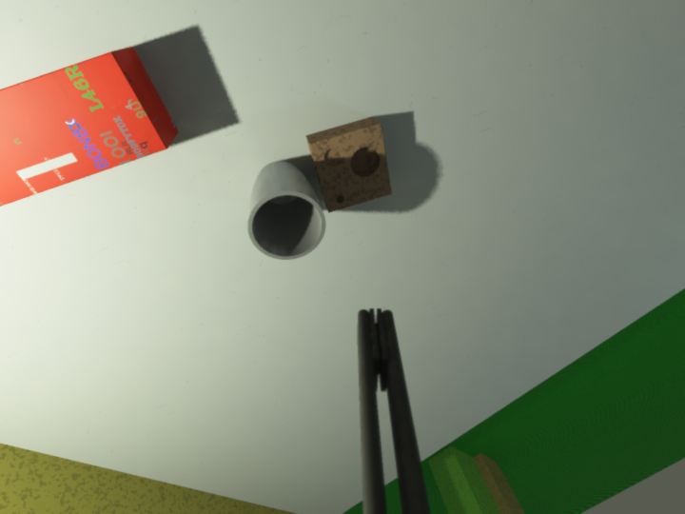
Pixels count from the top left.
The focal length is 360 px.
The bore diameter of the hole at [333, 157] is 1.8cm.
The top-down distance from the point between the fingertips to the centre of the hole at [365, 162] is 7.4cm.
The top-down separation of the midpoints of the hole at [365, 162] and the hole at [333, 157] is 3.3cm.
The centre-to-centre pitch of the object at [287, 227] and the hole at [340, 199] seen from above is 6.0cm.
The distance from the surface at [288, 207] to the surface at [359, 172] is 8.4cm.
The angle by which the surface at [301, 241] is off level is 89°.
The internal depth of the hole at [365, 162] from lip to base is 1.4cm.
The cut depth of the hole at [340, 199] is 0.6cm.
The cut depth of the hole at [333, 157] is 0.4cm.
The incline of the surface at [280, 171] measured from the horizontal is 85°.
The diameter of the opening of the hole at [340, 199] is 0.9cm.
